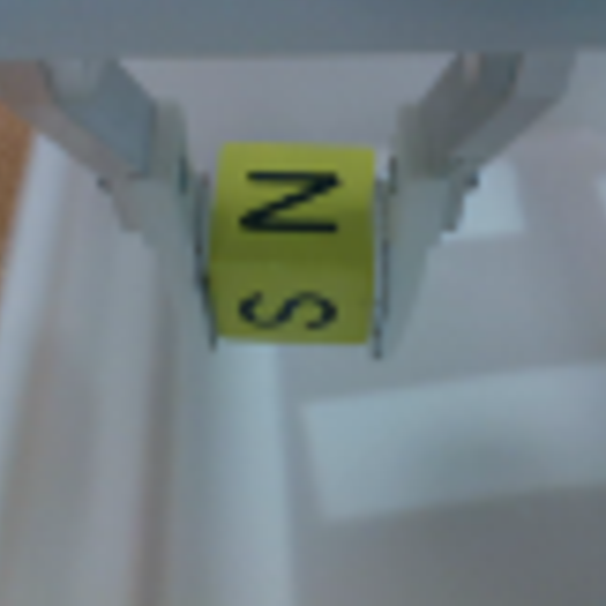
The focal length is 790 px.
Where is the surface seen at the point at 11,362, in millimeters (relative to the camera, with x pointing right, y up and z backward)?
(-80, -16, -218)

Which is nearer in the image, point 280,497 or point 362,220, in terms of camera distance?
point 362,220

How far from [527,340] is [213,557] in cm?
15.4

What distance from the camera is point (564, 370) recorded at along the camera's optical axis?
1.044 ft

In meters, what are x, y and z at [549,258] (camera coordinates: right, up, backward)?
(0.112, 0.020, -0.356)

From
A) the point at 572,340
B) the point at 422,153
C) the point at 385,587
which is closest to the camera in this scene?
the point at 422,153

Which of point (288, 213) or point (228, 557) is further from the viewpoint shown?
point (228, 557)

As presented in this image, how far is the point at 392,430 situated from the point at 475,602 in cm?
7.0

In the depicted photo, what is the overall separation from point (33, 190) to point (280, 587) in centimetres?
15.6

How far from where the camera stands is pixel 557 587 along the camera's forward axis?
0.263 meters

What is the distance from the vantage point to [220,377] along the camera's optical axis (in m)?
0.324

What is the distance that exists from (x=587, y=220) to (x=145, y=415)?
220 millimetres

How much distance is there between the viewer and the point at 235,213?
179 mm

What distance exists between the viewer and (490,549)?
273 mm

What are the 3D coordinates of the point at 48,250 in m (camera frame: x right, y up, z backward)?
(-0.079, 0.016, -0.248)

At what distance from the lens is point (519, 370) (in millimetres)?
319

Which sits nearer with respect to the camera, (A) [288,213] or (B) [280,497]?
(A) [288,213]

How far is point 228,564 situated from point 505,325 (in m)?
0.151

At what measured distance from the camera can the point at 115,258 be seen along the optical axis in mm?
300

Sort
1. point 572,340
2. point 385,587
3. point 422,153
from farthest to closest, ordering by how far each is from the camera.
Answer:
1. point 572,340
2. point 385,587
3. point 422,153

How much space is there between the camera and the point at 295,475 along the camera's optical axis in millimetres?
294

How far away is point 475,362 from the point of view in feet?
1.058

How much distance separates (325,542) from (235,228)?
14.4 centimetres
